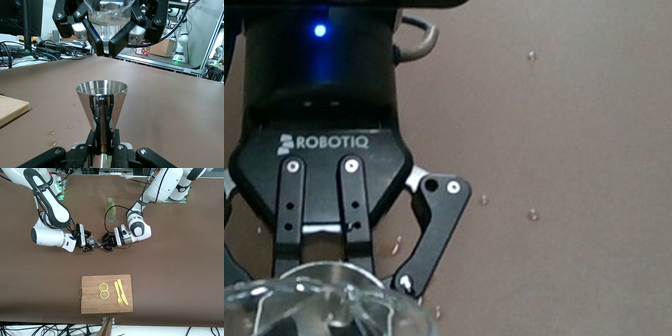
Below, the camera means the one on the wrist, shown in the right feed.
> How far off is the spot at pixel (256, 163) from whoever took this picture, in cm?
Roughly 21.6 cm.
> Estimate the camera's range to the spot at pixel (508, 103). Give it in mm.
I'd estimate 425 mm.
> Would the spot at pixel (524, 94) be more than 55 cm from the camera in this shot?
no
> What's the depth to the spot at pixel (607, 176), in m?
About 0.391 m.
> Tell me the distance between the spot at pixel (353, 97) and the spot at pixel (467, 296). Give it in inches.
Somewhere around 6.6 in.
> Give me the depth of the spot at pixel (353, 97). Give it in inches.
8.6 in or so.
